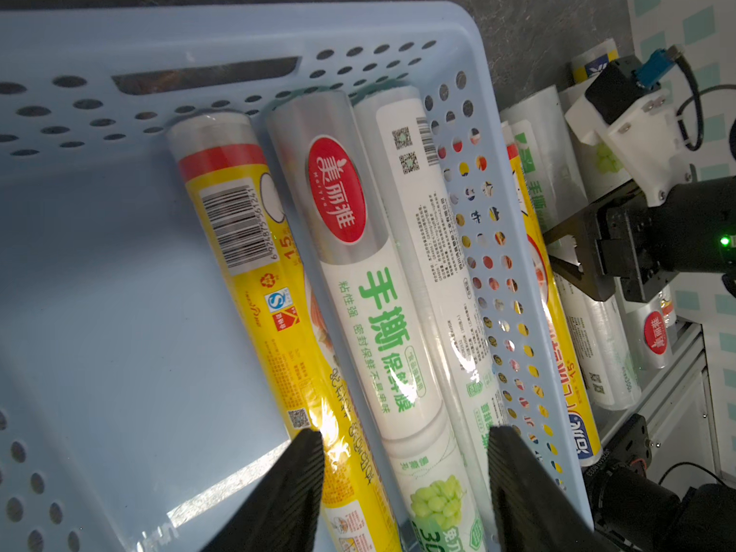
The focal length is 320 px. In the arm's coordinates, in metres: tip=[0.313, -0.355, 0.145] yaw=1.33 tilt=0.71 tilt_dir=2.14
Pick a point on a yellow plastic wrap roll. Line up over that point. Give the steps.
Yellow plastic wrap roll: pixel (218, 155)
Where the gripper would land: (314, 371)
Gap right in the picture ≈ -0.045 m
Gap up in the picture ≈ 0.101 m
Picture right, in the arm's axes = (cos(yaw), sin(yaw)) = (cos(1.33), sin(1.33)) = (0.238, 0.971)
Picture up, in the arm's axes = (-sin(yaw), cos(yaw)) = (-0.971, 0.238)
Move = gap right × picture right + gap up × picture up = -0.045 × (0.238, 0.971) + 0.101 × (-0.971, 0.238) = (-0.109, -0.020) m
New position = tip + move = (0.313, -0.355) + (-0.109, -0.020) = (0.204, -0.375) m
Distance to move = √((-0.109)² + (-0.020)²) = 0.111 m
Lined up to begin with (within 0.02 m)? 0.111 ≥ 0.02, so no
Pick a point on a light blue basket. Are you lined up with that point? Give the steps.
Light blue basket: pixel (90, 317)
Where the gripper would land: (314, 371)
Gap right in the picture ≈ -0.099 m
Gap up in the picture ≈ 0.029 m
Picture right, in the arm's axes = (cos(yaw), sin(yaw)) = (cos(1.33), sin(1.33)) = (0.238, 0.971)
Picture up, in the arm's axes = (-sin(yaw), cos(yaw)) = (-0.971, 0.238)
Move = gap right × picture right + gap up × picture up = -0.099 × (0.238, 0.971) + 0.029 × (-0.971, 0.238) = (-0.052, -0.089) m
New position = tip + move = (0.313, -0.355) + (-0.052, -0.089) = (0.261, -0.444) m
Distance to move = √((-0.052)² + (-0.089)²) = 0.103 m
Lined up (within 0.02 m)? 0.103 ≥ 0.02, so no
